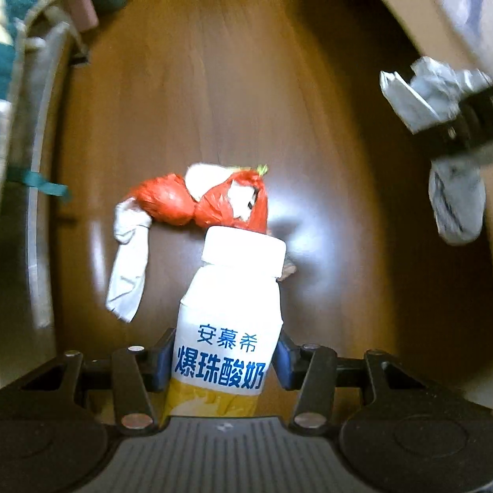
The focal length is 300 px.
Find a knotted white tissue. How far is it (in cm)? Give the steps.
Position in the image: (131, 225)
Edge pixels: (122, 320), (135, 201)
Span in the image = √((135 - 122)² + (320 - 201)²) = 120 px
Real span ≈ 14.5 cm
Depth = focal length × real span / span in the image = 300 × 14.5 / 120 = 36.2 cm
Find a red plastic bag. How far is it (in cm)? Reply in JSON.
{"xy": [212, 211], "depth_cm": 30.7}
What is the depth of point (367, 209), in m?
0.378
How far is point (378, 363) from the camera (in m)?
0.085
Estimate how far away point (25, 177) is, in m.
0.245
